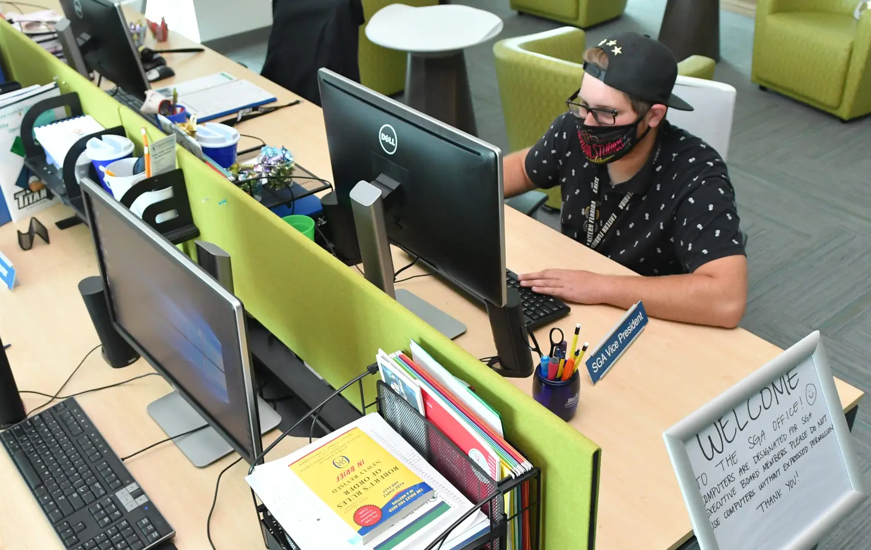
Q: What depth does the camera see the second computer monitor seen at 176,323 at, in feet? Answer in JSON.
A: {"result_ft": 6.0}
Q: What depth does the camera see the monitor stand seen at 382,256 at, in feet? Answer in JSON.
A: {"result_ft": 6.4}
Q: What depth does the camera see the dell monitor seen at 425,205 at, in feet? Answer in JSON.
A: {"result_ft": 6.3}
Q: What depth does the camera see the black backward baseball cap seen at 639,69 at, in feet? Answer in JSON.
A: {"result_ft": 7.3}
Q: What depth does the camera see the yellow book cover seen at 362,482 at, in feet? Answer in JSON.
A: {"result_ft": 5.3}
